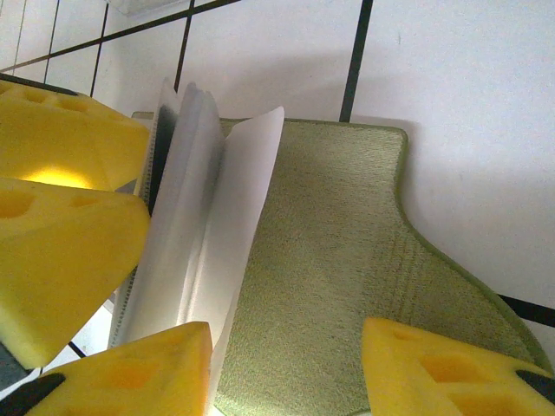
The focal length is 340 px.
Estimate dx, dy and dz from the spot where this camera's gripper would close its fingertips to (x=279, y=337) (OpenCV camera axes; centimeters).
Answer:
(-0.1, 0.6, 1.7)

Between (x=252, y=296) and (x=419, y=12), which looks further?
(x=252, y=296)

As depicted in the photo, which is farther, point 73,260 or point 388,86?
point 388,86

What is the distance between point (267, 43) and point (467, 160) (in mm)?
90

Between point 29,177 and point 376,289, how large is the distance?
0.393ft

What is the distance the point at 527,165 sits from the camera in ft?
0.266

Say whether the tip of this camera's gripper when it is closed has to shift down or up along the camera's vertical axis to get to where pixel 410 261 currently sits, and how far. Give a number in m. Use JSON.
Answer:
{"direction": "up", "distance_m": 0.021}

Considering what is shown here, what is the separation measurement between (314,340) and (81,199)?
0.074 meters

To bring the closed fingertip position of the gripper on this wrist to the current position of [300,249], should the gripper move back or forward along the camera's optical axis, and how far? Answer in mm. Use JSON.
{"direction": "forward", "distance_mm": 19}

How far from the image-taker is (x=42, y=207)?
7.0 centimetres

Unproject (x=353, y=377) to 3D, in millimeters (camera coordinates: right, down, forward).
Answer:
(22, 47, 97)

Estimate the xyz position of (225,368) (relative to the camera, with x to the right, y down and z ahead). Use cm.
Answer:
(-1.9, 5.7, 12.4)

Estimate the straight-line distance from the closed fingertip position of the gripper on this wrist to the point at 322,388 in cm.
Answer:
2.3

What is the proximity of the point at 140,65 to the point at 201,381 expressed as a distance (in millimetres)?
181

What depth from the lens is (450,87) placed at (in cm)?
9.3

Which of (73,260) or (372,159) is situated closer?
(73,260)

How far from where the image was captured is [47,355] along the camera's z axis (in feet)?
0.236

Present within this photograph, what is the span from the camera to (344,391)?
98mm

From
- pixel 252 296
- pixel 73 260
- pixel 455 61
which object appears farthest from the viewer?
pixel 252 296

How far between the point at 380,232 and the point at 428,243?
0.53 inches

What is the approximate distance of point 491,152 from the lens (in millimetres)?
86

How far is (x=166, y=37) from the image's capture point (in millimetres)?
184

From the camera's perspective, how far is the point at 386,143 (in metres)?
0.102

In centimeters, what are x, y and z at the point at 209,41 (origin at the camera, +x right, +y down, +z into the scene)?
(-3.2, -8.0, 16.1)

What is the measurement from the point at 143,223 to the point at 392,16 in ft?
0.316

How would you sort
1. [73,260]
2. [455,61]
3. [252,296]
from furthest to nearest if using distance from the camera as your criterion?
[252,296], [455,61], [73,260]

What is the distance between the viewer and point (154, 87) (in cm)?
18.5
